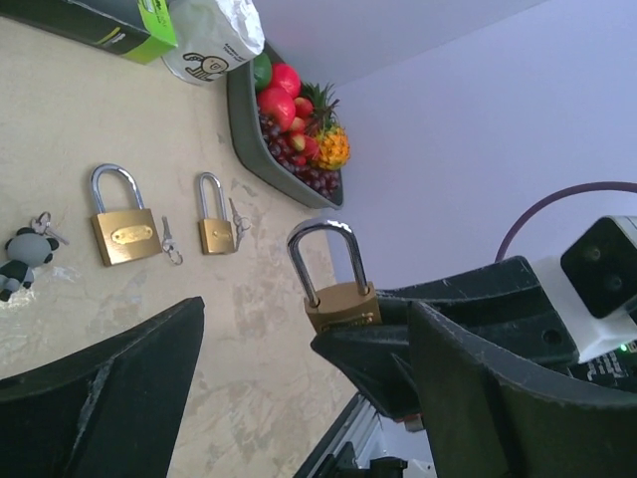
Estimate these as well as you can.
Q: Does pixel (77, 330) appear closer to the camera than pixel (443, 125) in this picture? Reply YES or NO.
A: YES.
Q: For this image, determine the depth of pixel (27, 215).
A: 315mm.
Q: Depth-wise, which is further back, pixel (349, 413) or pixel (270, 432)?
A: Pixel (349, 413).
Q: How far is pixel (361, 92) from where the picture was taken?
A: 899mm.
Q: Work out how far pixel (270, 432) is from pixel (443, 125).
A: 683mm.
